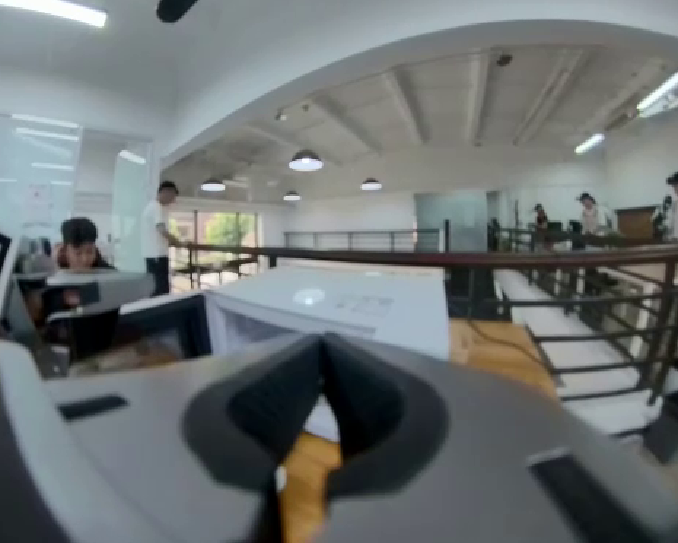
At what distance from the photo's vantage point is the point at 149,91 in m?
1.638

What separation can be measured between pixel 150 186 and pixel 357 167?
4686 mm

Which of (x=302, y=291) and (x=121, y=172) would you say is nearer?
(x=302, y=291)

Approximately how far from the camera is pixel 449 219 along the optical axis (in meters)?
4.887

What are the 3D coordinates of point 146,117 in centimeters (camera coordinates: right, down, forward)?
(-246.4, -185.2, 175.2)

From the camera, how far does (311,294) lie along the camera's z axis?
15.32 inches

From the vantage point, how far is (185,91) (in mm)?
1795

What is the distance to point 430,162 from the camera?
180.44 inches

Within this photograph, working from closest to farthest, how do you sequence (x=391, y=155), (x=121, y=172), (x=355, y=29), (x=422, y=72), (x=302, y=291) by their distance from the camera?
(x=302, y=291), (x=355, y=29), (x=121, y=172), (x=422, y=72), (x=391, y=155)

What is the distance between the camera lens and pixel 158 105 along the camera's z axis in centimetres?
182.3

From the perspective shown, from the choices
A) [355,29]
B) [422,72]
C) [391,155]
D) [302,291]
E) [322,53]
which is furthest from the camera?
[391,155]

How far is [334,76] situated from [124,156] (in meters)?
2.961

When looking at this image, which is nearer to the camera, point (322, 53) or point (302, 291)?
point (302, 291)

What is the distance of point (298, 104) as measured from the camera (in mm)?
2984

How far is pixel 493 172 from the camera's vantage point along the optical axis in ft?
13.078

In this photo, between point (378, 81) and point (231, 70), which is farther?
point (378, 81)

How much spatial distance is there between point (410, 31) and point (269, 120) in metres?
3.630

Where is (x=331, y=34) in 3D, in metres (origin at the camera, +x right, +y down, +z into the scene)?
(-0.018, -1.465, 0.892)

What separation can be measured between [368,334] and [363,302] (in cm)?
8.1

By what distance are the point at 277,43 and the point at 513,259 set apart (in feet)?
6.861

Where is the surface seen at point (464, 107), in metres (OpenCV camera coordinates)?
(2.416, -2.909, 3.080)

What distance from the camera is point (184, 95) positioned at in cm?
182.0

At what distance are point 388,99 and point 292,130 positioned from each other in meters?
2.108
